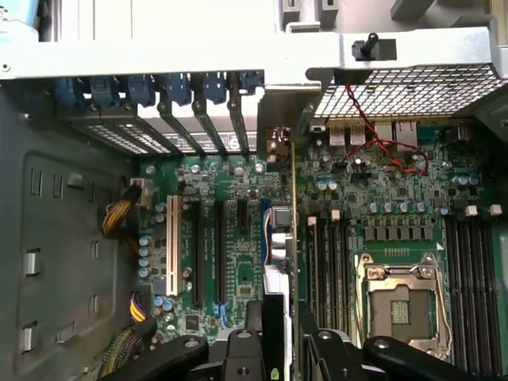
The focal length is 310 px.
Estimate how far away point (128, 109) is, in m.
0.182
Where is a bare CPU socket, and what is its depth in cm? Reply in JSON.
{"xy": [401, 305], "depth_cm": 27.1}
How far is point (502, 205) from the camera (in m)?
0.269
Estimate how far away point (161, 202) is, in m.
0.285
